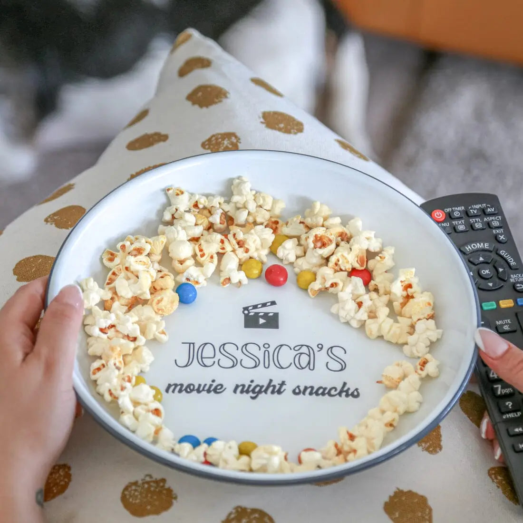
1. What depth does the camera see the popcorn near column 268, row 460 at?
49.5 cm, roughly.
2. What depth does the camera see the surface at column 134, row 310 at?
56.3 cm, roughly.
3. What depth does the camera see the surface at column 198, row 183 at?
61.3 cm, roughly.
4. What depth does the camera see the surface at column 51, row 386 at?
48.8 cm, roughly.
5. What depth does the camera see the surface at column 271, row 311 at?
58.0 cm, roughly.
